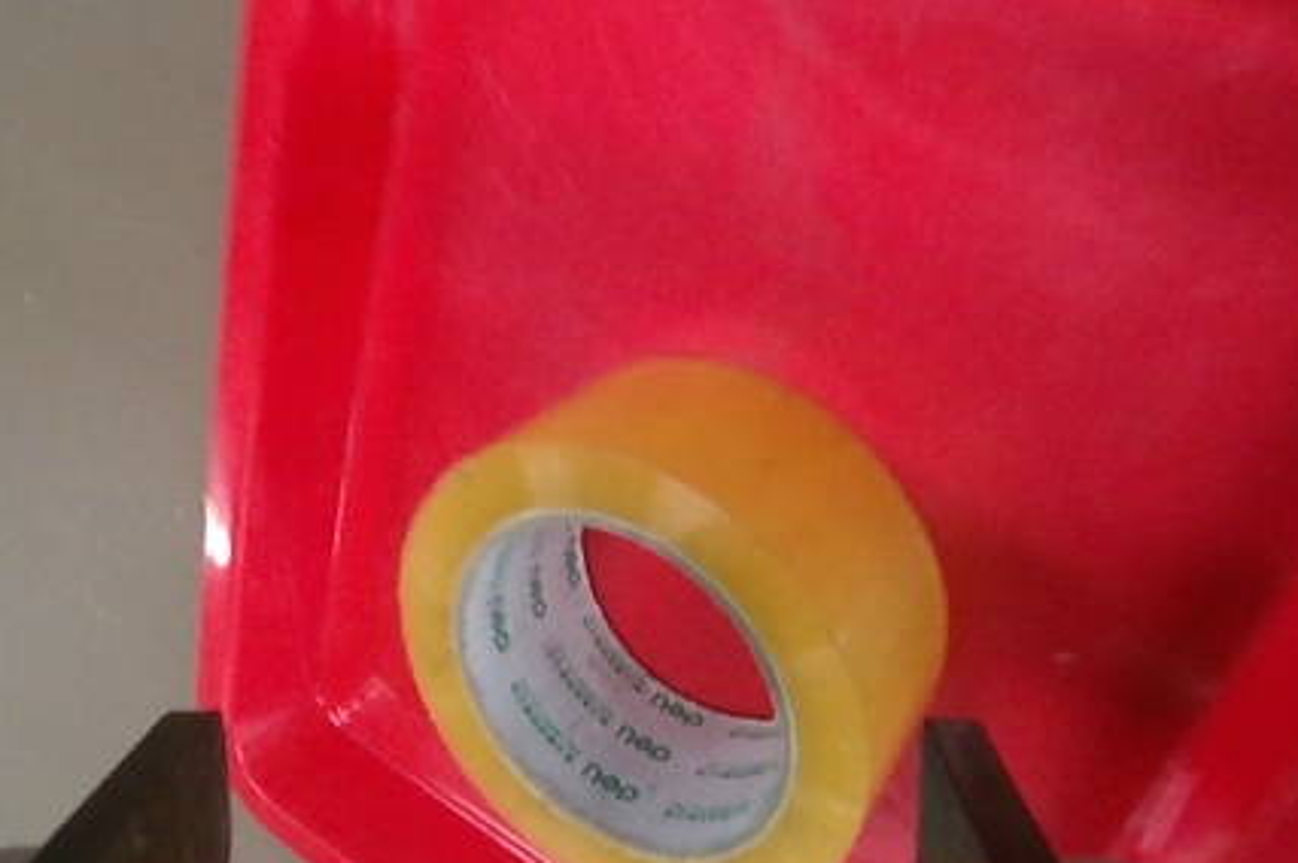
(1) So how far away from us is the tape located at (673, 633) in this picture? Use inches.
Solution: It's about 11.6 in away.
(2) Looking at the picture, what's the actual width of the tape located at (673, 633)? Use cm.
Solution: About 10.1 cm.
